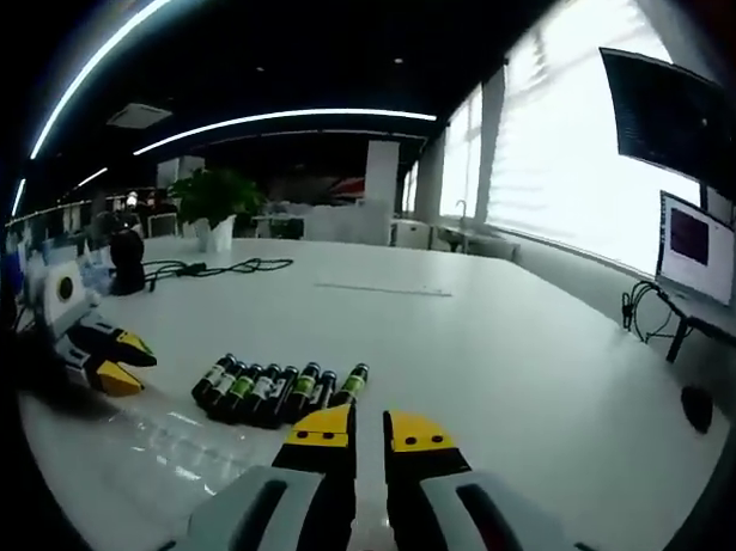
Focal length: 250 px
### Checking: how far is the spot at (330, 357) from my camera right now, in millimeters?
278

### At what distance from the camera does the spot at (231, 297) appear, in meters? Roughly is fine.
0.43

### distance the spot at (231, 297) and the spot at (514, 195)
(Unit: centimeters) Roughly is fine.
204

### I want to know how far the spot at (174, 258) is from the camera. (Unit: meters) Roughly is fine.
0.70

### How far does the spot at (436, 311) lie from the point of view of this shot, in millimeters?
439

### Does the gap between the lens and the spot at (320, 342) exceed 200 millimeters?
Yep

